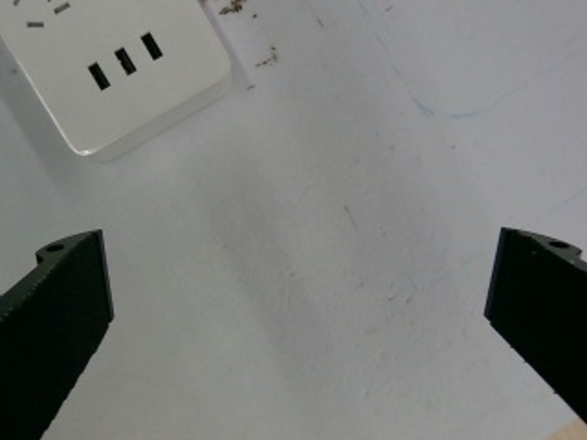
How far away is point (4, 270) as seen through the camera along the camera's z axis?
0.647 feet

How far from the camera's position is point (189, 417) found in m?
0.217

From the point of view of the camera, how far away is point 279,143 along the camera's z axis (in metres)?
0.216

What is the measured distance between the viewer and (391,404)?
0.235 metres

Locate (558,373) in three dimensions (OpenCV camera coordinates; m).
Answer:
(0.051, 0.030, 0.082)

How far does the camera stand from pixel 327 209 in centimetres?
22.2

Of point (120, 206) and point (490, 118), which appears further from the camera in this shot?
point (490, 118)

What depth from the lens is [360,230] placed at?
0.226 metres

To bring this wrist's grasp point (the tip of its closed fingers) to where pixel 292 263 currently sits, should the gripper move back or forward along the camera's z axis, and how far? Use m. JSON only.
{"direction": "forward", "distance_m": 0.108}

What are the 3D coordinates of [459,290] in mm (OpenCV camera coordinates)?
(94, 40, 236)

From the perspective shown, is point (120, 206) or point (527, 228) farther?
point (527, 228)

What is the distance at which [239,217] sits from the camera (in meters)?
0.215

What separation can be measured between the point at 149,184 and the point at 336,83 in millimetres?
115

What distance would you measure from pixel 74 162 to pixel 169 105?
0.219 ft

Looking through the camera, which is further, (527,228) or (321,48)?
(527,228)

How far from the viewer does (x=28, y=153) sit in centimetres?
19.6

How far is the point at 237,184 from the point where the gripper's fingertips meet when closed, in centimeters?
10.9

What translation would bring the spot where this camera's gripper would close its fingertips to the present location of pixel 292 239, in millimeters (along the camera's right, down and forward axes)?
(1, 2, 107)

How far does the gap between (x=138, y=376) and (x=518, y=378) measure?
0.219m

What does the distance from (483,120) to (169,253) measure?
0.188 m

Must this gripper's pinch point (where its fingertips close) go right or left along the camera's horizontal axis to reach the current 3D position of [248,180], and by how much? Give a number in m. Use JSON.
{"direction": "left", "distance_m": 0.022}

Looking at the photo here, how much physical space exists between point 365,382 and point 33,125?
230mm

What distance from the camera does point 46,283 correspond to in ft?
0.227

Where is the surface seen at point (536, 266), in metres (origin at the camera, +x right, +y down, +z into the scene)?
(0.049, 0.010, 0.086)

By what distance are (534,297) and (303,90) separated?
16.2 cm
